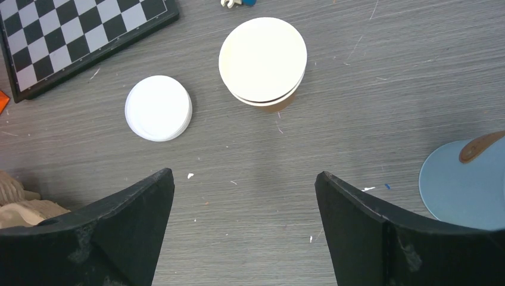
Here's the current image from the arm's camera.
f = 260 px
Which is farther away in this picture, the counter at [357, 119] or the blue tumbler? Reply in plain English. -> Of the pair the counter and the blue tumbler, the one farther out is the counter.
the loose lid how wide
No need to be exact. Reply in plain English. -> To fit around the loose lid, the fingers should spread 98 millimetres.
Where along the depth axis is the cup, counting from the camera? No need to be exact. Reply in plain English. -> The range from the camera to the cup is 255 millimetres.
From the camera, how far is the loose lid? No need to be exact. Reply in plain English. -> The loose lid sits 364 millimetres from the camera.
